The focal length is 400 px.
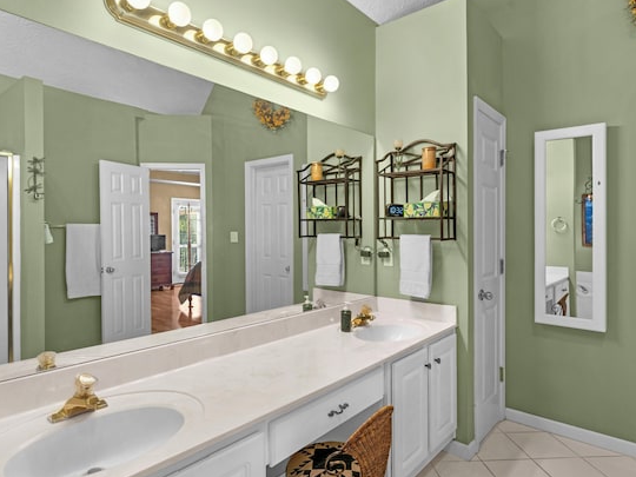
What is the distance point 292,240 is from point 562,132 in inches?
72.0

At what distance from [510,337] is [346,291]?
48.3 inches

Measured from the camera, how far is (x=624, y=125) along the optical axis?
2335 mm

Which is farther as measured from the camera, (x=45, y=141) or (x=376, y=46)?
(x=376, y=46)

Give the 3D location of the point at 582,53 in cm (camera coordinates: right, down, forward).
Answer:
(161, -113, 248)

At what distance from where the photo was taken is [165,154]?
1493 millimetres

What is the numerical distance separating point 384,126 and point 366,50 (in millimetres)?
509

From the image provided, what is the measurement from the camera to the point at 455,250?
7.67ft

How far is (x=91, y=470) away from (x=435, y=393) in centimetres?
161

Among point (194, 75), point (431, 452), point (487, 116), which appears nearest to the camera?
point (194, 75)

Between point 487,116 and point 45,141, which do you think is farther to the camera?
point 487,116

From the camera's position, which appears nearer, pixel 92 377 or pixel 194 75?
pixel 92 377

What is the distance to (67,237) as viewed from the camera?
1257 millimetres

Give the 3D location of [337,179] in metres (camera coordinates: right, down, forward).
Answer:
(0.11, -0.35, 2.38)

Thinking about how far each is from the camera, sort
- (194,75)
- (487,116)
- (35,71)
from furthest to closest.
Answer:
(487,116) > (194,75) > (35,71)

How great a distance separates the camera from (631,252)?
7.66 feet

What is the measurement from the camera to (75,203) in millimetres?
1271

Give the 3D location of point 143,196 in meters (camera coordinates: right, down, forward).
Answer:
(-0.63, -0.15, 1.43)

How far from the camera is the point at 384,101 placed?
103 inches

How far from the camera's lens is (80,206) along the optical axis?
128cm

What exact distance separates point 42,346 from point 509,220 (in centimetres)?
270

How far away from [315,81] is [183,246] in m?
1.16

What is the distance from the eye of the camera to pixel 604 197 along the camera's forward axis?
2.37 meters
